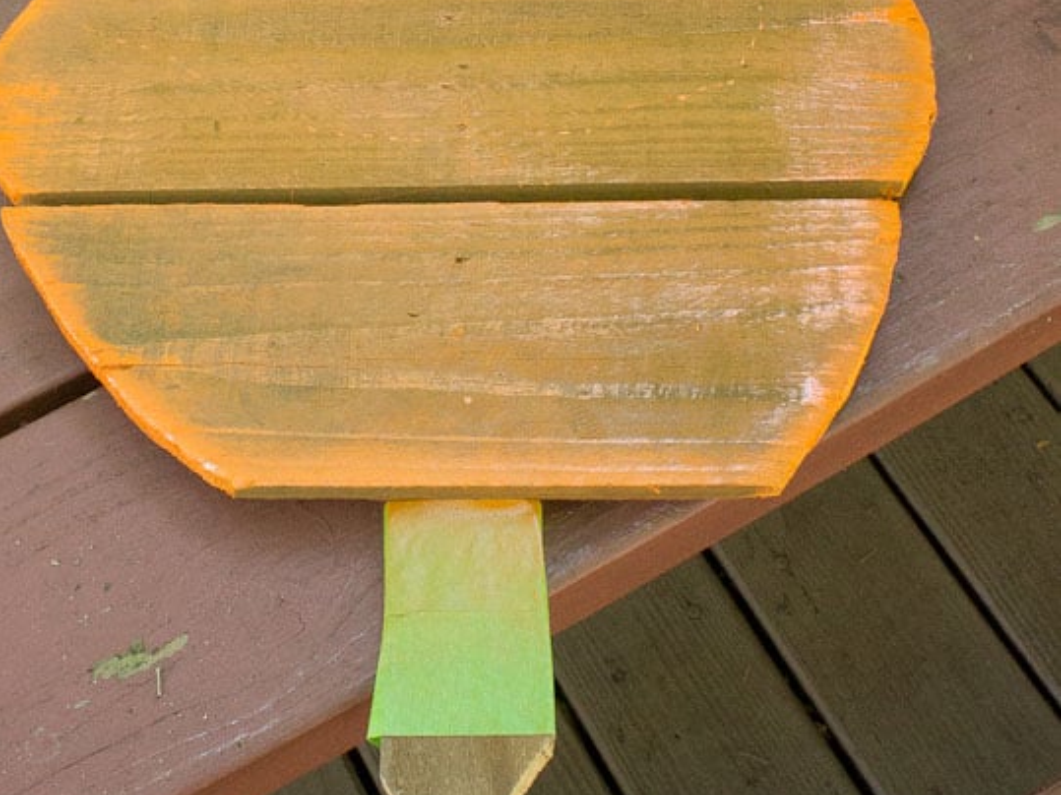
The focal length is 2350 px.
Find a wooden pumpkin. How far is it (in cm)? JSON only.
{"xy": [469, 170], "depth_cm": 96.7}
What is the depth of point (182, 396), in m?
0.928
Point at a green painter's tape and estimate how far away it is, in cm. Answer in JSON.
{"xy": [463, 622], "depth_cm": 90.2}
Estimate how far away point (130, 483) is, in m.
0.942
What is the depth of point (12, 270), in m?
0.988
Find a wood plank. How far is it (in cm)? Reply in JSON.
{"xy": [465, 77], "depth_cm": 99.2}
